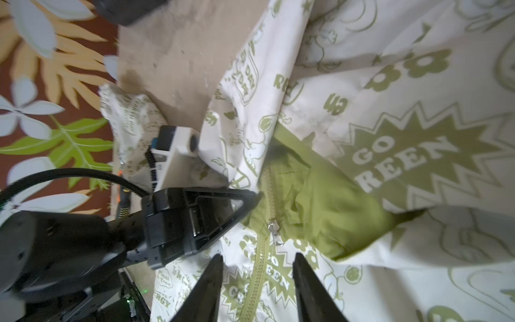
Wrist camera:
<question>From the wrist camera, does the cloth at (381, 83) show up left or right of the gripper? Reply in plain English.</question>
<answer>I'm going with right.</answer>
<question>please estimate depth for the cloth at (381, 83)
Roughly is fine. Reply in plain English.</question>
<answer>Estimated at 10cm.</answer>
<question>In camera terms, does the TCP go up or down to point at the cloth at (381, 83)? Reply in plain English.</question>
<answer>Up, in the camera frame.</answer>
